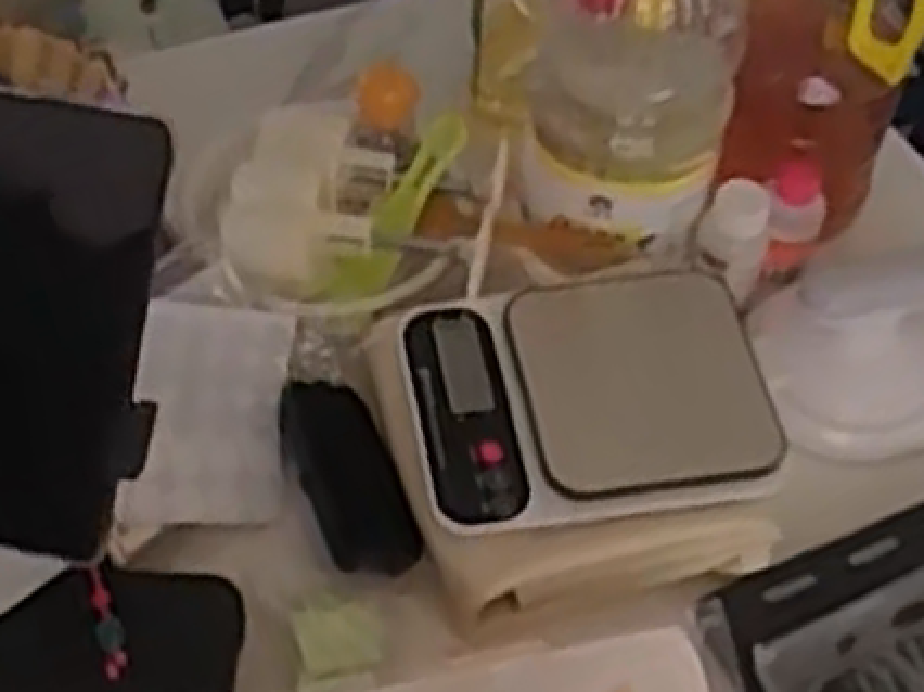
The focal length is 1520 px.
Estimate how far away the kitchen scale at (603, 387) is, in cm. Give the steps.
Edges: (387, 438), (761, 372)
Real size ≈ 19.4 cm
Size in pixels = √((761 − 387)² + (438 − 372)²) = 380 px
Depth = focal length × real size / size in pixels = 1520 × 19.4 / 380 = 77.6 cm
